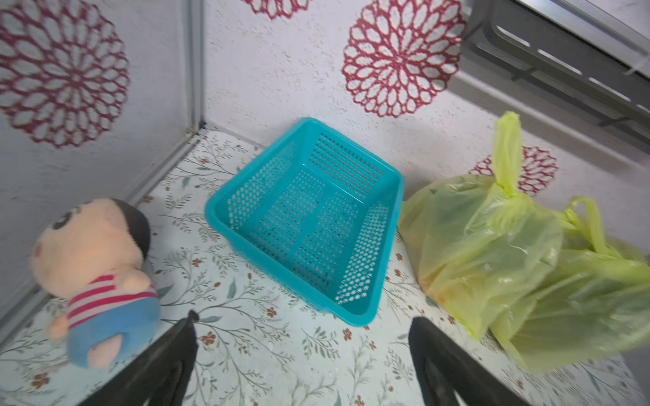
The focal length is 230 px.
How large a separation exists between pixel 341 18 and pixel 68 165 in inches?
18.36

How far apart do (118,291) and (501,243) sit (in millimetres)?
470

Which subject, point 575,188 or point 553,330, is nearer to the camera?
point 553,330

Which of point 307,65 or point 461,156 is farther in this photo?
point 461,156

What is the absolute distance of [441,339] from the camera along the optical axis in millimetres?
76

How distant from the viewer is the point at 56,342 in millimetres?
250

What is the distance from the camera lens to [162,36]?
389 mm

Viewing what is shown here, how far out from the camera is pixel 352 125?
1.659ft

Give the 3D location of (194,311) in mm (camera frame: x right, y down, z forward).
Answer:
(-159, 143, 315)

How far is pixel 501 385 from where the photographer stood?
2.35 inches

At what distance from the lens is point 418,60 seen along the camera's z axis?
0.402 metres

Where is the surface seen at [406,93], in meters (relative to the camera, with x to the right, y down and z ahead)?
(0.188, -0.197, 0.441)

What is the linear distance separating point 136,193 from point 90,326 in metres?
0.244

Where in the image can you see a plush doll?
(95, 274)

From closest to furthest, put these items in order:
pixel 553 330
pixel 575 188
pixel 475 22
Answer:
pixel 475 22
pixel 553 330
pixel 575 188

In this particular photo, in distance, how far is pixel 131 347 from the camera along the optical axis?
0.235 metres

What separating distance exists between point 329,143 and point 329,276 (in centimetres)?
27.4

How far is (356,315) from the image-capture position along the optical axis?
27.4 centimetres
